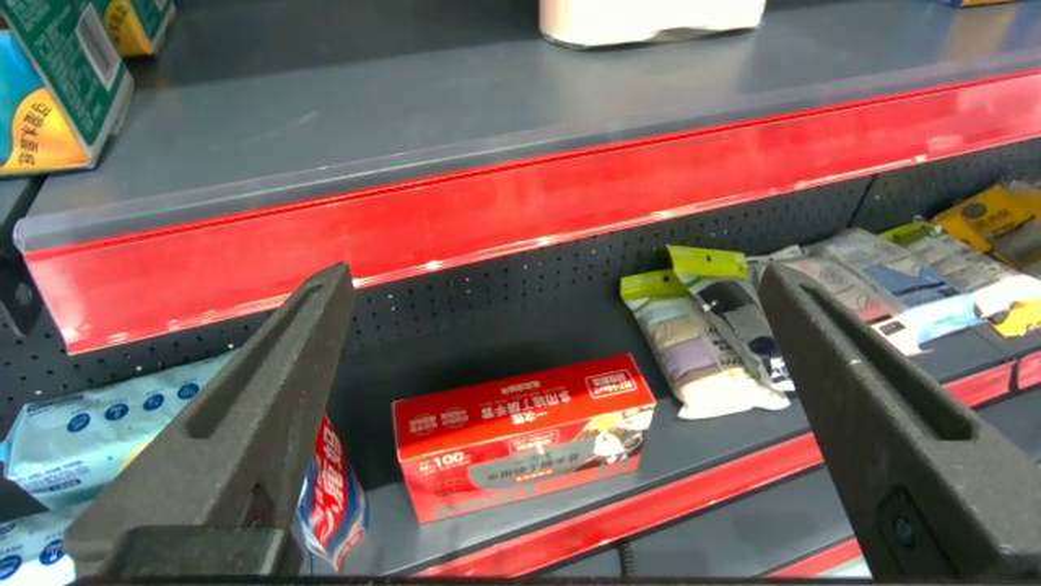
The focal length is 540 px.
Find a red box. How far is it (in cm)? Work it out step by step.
Location: (521, 432)
Edges: (399, 464), (652, 411)
Apparent span = √((652 − 399)² + (464 − 411)²) = 258 px
Physical span ≈ 23.5 cm
Distance = focal length × physical span ÷ apparent span = 540 × 23.5 ÷ 258 = 49.2 cm
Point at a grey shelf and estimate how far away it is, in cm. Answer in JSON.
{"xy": [487, 179], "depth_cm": 22.8}
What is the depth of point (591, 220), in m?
0.25
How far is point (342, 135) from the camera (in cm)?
24.7
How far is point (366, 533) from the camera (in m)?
0.53
